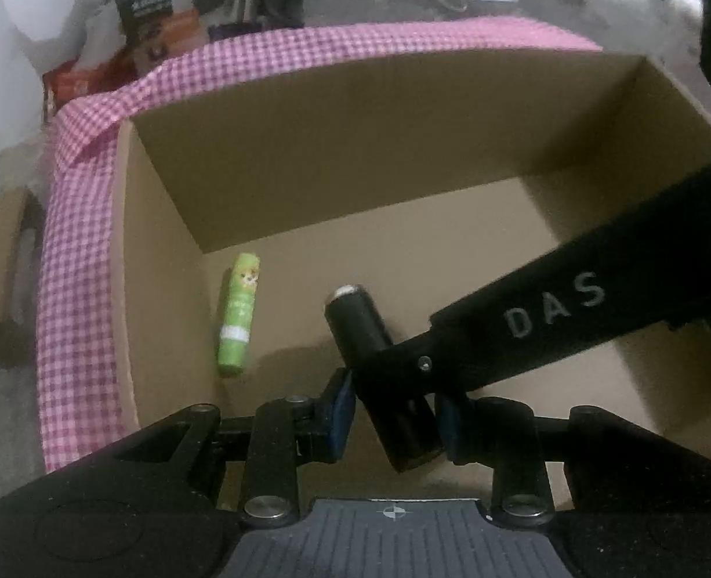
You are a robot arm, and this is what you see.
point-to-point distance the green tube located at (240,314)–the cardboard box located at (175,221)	5.6 cm
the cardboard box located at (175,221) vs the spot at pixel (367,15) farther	the spot at pixel (367,15)
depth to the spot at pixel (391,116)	20.7 cm
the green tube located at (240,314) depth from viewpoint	21.3 cm
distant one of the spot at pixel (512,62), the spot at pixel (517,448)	the spot at pixel (512,62)
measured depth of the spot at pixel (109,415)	20.5 cm
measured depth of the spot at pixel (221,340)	20.7 cm
